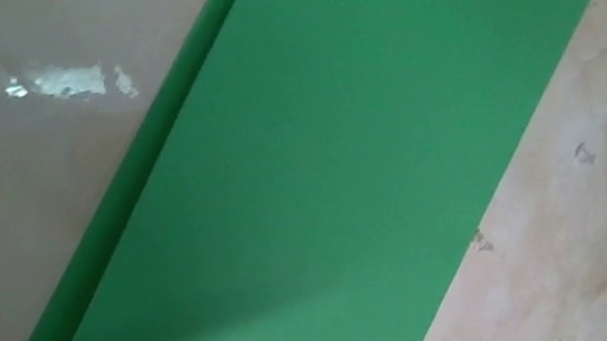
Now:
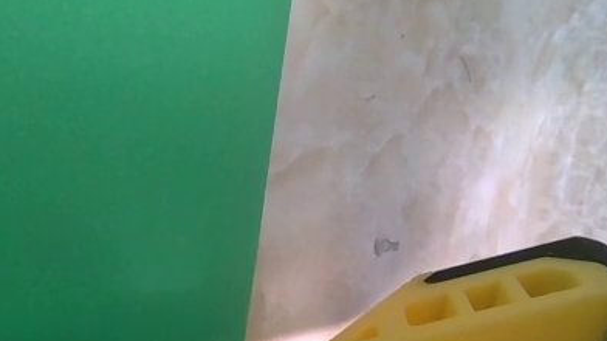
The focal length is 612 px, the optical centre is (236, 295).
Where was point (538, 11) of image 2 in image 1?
out of view
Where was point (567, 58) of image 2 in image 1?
out of view
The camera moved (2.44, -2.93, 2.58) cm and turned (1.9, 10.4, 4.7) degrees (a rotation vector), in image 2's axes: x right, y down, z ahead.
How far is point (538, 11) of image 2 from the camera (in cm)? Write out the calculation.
In image 1: out of view, so can't triangulate
Estimated depth ≈ 23.0 cm
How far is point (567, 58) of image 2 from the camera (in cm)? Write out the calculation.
In image 1: out of view, so can't triangulate
Estimated depth ≈ 27.0 cm
